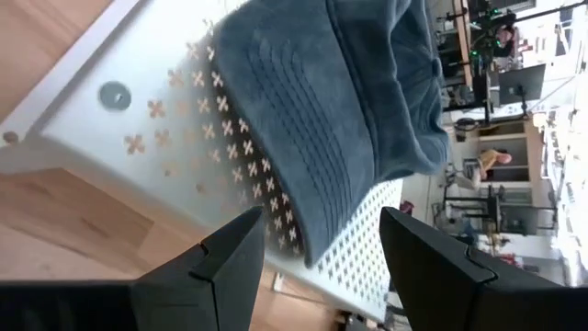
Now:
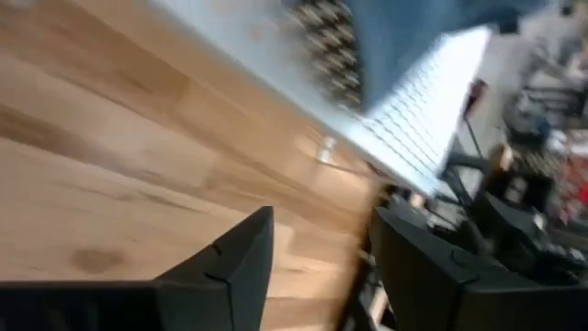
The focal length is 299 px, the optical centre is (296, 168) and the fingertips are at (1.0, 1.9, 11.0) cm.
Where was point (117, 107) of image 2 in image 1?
[67, 252]
